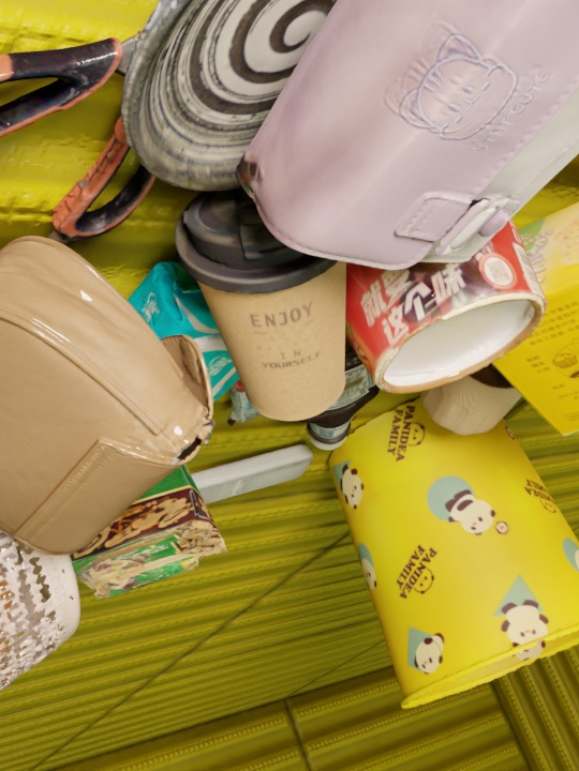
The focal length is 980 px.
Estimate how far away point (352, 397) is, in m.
0.775
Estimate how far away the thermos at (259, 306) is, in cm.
53.6
